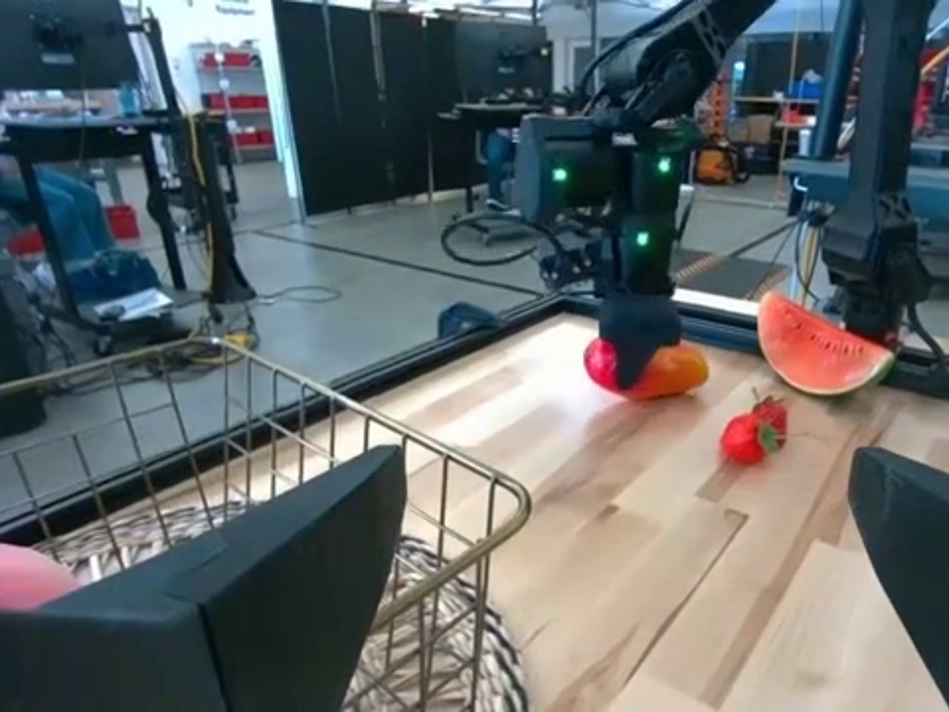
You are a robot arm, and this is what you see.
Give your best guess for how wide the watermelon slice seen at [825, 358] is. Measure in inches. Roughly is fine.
About 3 inches
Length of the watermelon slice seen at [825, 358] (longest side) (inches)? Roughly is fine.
About 5 inches
